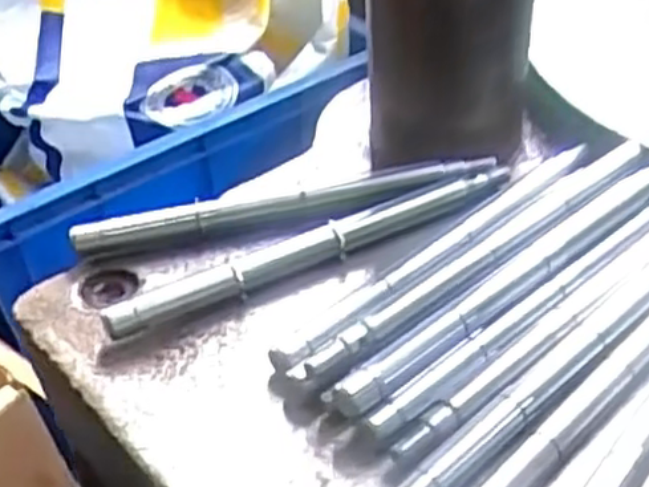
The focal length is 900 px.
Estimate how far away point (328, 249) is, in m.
0.322
